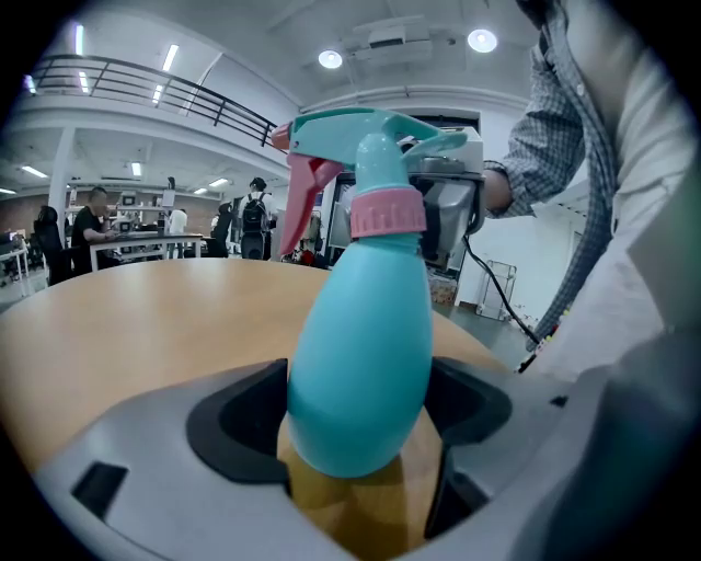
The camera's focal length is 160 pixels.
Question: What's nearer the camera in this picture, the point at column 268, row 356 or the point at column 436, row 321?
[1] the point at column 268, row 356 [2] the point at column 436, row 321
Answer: 1

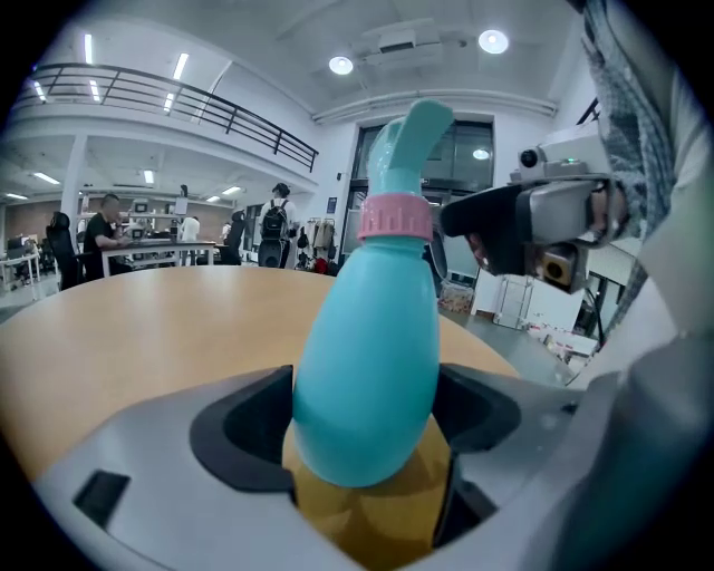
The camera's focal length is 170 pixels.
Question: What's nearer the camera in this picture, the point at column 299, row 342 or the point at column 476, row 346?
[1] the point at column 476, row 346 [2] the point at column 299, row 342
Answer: 2

